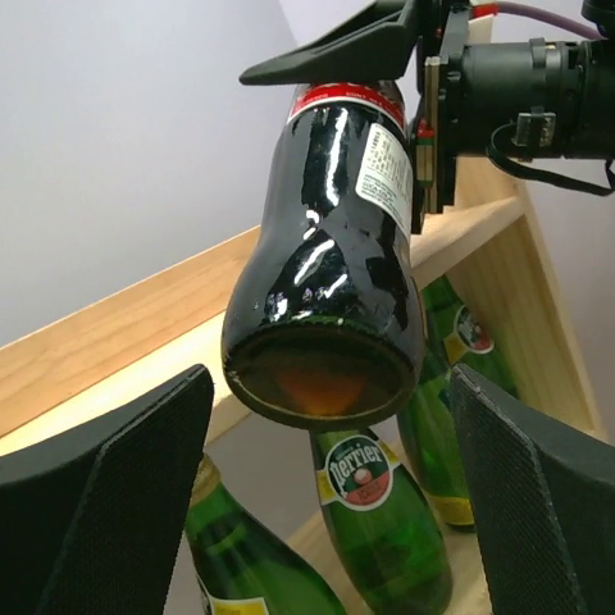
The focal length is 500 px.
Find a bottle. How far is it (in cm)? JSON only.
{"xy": [381, 525], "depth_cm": 29.9}
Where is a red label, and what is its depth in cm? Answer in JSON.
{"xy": [333, 92], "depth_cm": 21.8}
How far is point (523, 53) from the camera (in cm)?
24.1
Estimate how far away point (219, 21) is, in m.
0.545
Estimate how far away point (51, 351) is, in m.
0.342
